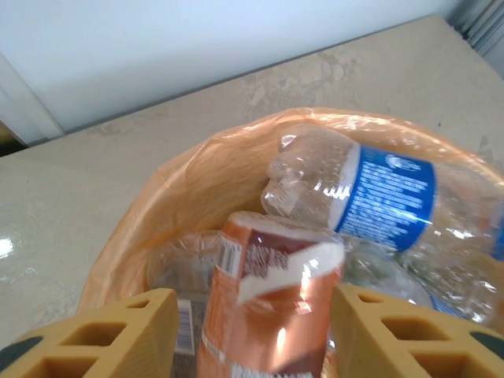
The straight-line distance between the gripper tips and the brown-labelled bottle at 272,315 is 29 millimetres.
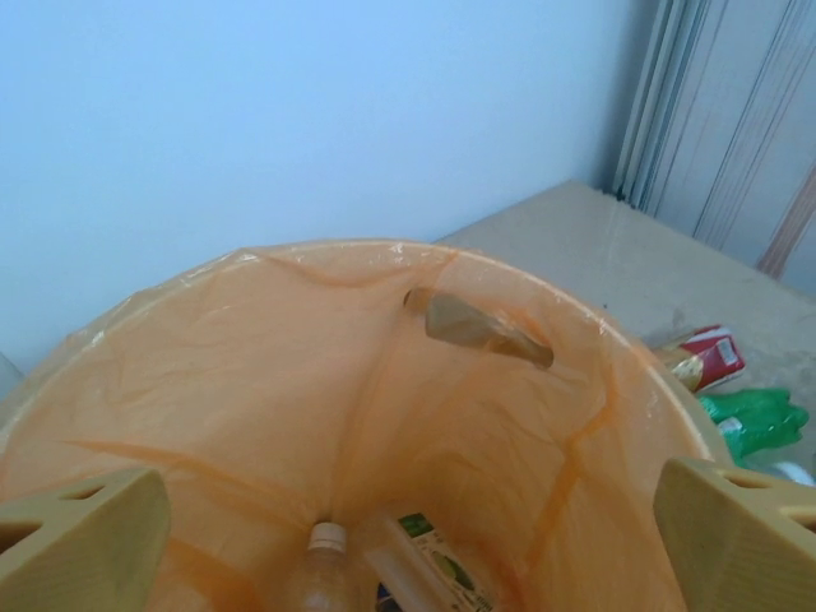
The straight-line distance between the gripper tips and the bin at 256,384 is 222 millimetres.
